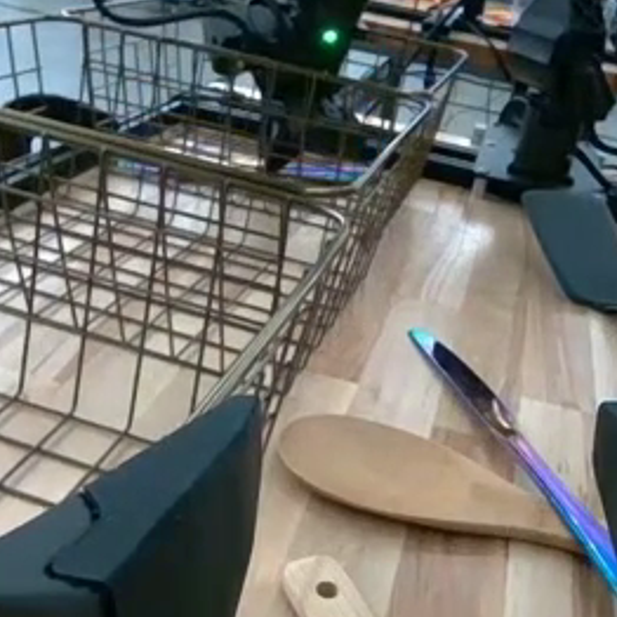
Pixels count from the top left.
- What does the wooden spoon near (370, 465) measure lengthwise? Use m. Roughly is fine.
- approximately 0.14 m
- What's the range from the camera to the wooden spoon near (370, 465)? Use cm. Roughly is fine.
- approximately 36 cm
